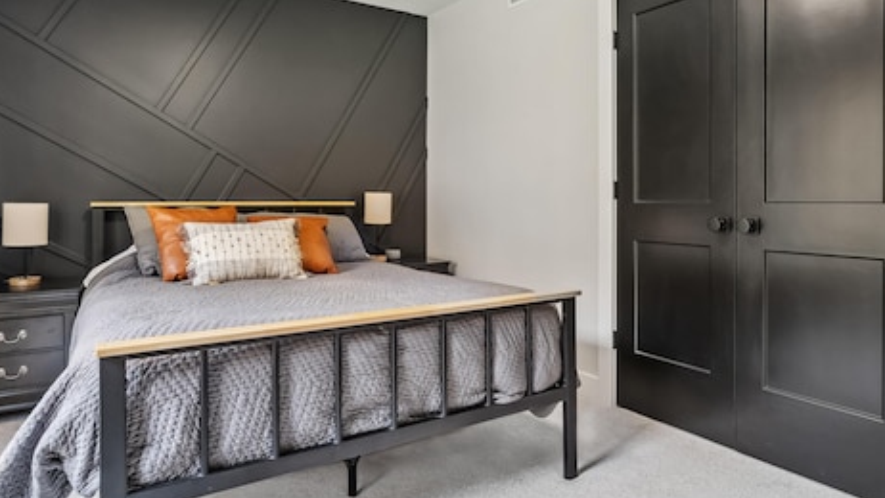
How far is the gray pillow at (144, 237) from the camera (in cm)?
309.5
